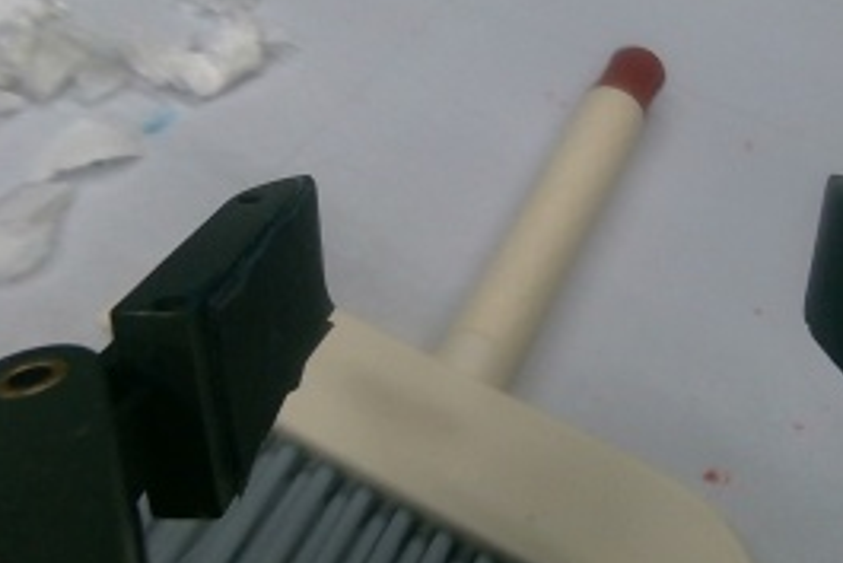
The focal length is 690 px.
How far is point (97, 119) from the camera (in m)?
0.227
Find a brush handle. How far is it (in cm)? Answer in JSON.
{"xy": [491, 335], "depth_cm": 19.2}
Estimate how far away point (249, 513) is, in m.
0.157
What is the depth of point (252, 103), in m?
0.240
